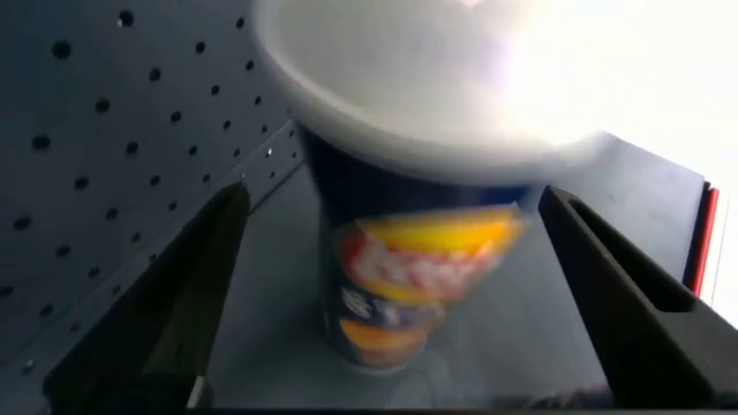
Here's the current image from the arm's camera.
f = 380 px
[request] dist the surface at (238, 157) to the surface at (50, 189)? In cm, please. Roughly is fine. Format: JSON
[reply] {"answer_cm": 11}
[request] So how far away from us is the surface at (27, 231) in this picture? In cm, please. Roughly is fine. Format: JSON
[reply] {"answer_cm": 16}
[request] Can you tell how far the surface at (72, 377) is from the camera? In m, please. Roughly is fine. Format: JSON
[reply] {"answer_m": 0.06}
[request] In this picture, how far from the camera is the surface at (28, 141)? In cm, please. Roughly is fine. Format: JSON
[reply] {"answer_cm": 15}
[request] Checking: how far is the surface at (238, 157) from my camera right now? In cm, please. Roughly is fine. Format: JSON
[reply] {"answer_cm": 26}
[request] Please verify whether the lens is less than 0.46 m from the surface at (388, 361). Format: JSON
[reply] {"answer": true}
